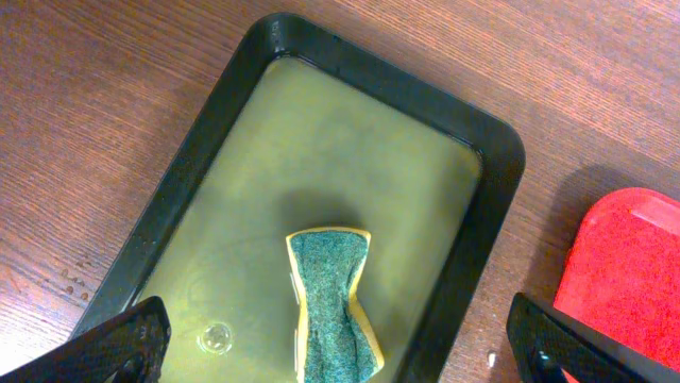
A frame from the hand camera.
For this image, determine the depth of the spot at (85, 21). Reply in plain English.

The range from the camera to the spot at (85, 21) is 241 millimetres.

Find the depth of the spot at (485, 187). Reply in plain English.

Along the camera's viewing axis, the spot at (485, 187) is 239 millimetres out.

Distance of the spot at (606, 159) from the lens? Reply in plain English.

In this image, the depth of the spot at (606, 159) is roughly 266 millimetres.

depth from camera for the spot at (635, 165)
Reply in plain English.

The spot at (635, 165) appears at a camera distance of 268 millimetres.

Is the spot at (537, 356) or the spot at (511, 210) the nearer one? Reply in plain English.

Of the spot at (537, 356) and the spot at (511, 210), the shallower in depth is the spot at (537, 356).

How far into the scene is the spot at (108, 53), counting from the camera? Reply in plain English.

The spot at (108, 53) lies at roughly 239 millimetres from the camera.

